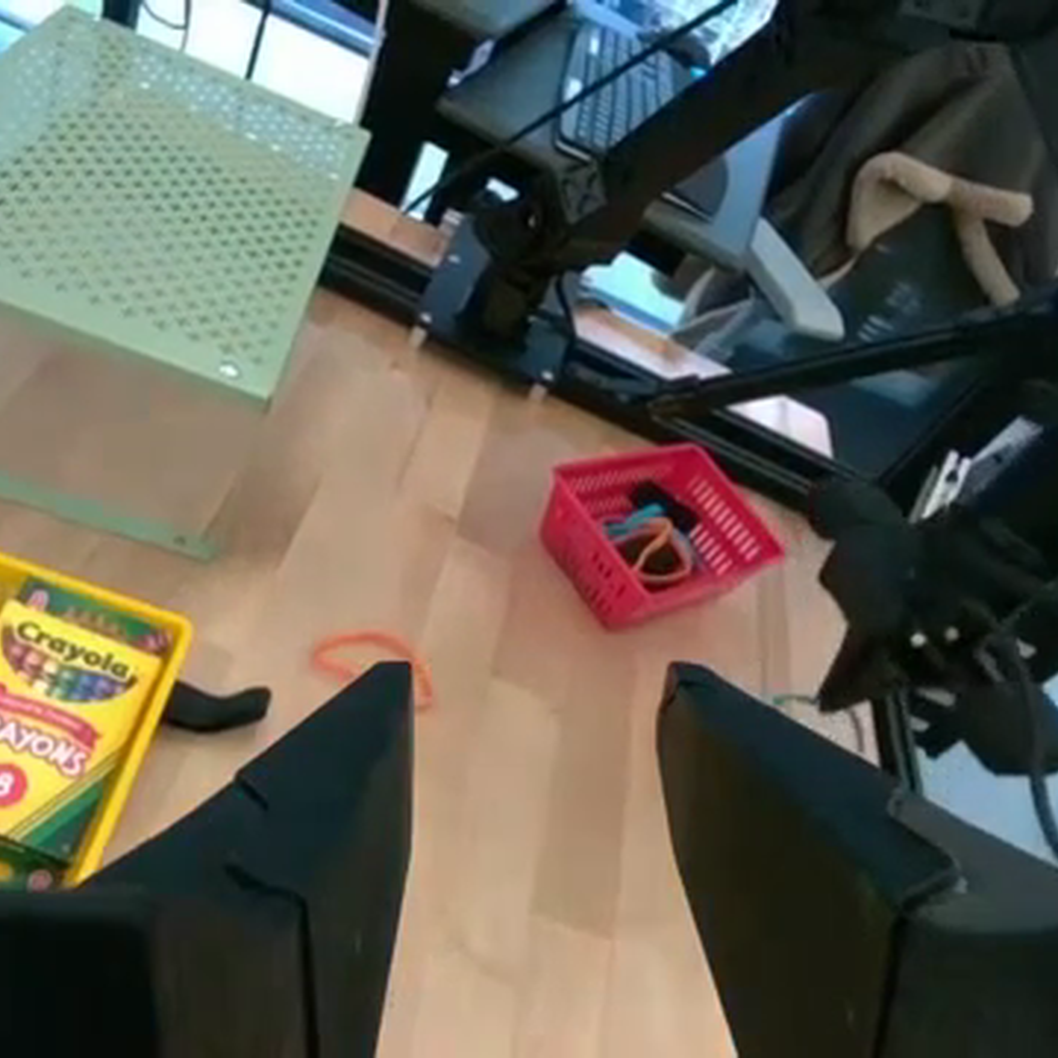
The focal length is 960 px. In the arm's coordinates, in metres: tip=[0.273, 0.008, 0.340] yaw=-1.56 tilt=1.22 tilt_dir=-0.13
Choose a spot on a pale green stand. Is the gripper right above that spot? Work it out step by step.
Pale green stand: pixel (110, 201)
Spot straight below the gripper: below the image
Error right in the image ≈ -0.126 m
Error up in the image ≈ 0.384 m
Image right, in the arm's axes = (cos(yaw), sin(yaw)) = (cos(-1.56), sin(-1.56)) = (0.011, -1.000)
Image up, in the arm's axes = (-sin(yaw), cos(yaw)) = (1.000, 0.011)
Move = error right · image right + error up · image up = -0.126 · (0.011, -1.000) + 0.384 · (1.000, 0.011) = (0.383, 0.130) m
Target = tip + move = (0.273, 0.008) + (0.383, 0.130) = (0.656, 0.138) m
Length of the move = √(0.383² + 0.130²) = 0.404 m
Lined up (within 0.02 m)? 0.404 ≥ 0.02, so no
